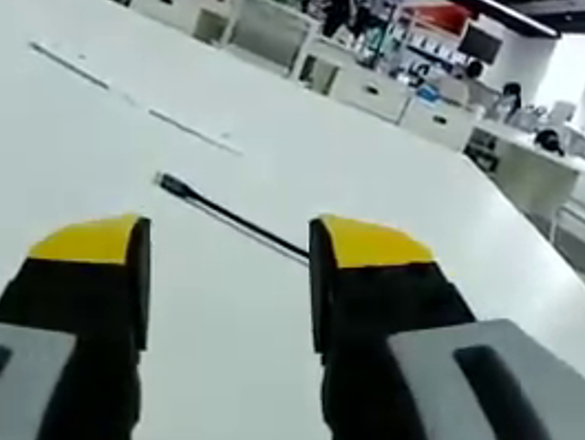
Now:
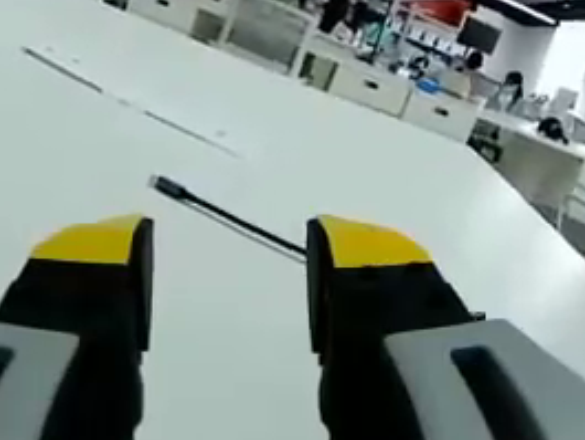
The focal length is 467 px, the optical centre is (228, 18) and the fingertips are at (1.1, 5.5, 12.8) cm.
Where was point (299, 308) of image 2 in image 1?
[300, 308]
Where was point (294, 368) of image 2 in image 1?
[294, 368]
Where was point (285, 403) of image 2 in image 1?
[285, 404]
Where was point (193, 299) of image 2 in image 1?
[193, 299]
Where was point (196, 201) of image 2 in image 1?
[200, 199]
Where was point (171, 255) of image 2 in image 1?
[169, 255]
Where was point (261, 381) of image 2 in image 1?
[261, 381]
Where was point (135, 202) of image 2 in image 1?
[135, 200]
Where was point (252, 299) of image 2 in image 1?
[252, 299]
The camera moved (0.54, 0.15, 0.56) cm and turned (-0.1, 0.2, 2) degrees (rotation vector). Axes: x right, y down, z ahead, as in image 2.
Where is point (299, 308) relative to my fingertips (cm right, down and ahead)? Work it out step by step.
Match in image 1: (300, 308)
Lens distortion: too large to triangulate
Estimated depth: about 23.2 cm
Right of the camera: about 4.1 cm
Down from the camera: about 16.9 cm
From the fingertips = (right, down, depth) - fingertips = (4.1, 16.9, 23.2) - (1.1, 5.5, 12.8) = (3.0, 11.4, 10.4) cm
If I closed now, would that point be between the fingertips? no
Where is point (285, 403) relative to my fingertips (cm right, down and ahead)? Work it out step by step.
Match in image 1: (285, 404)
Lens distortion: too large to triangulate
Estimated depth: about 15.1 cm
Right of the camera: about 2.5 cm
Down from the camera: about 16.8 cm
From the fingertips = (right, down, depth) - fingertips = (2.5, 16.8, 15.1) - (1.1, 5.5, 12.8) = (1.4, 11.3, 2.3) cm
If I closed now, would that point be between the fingertips? no
